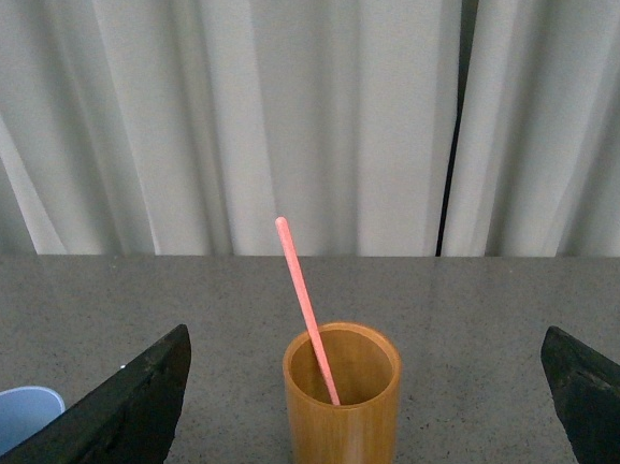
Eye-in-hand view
Along the gripper's pointing direction, would the blue cup located at (13,414) lie beyond a 9 in advance? (yes/no) Answer: No.
For the fingers to point straight at the blue cup located at (13,414), how much horizontal and vertical travel is needed? Answer: It needs 9.2 in to the left and 7.6 in down.
